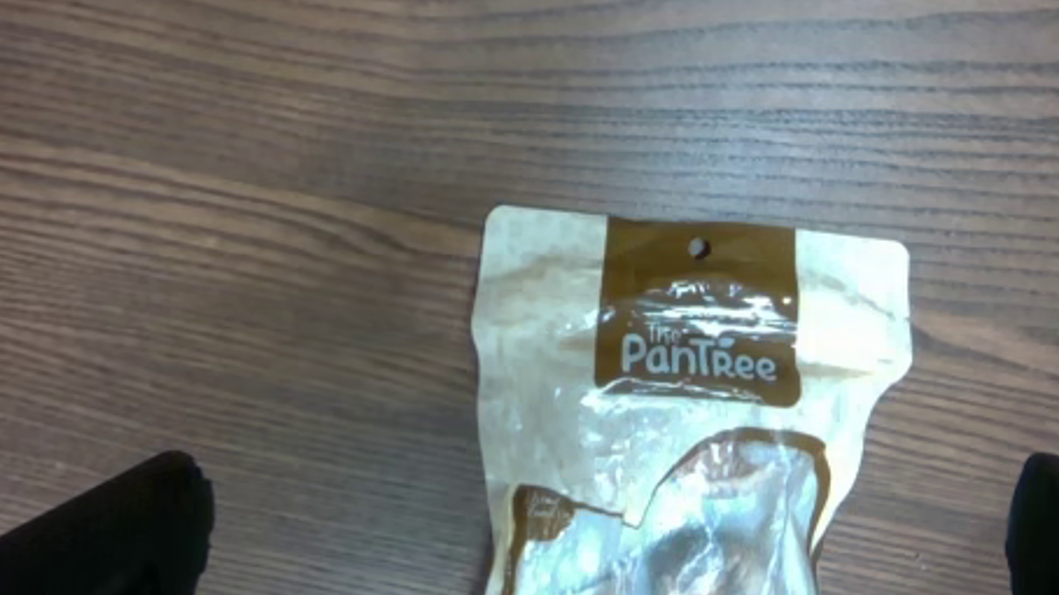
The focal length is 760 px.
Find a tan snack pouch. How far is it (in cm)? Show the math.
Position in the image: (698, 344)
Endpoints: (481, 427), (864, 427)
Apparent size = 864 - 481 = 383 px
Real size ~ 13.9 cm
Distance = focal length * real size / apparent size = 760 * 13.9 / 383 = 27.6 cm
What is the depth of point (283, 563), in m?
0.28
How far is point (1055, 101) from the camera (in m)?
0.28
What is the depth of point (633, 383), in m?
0.25
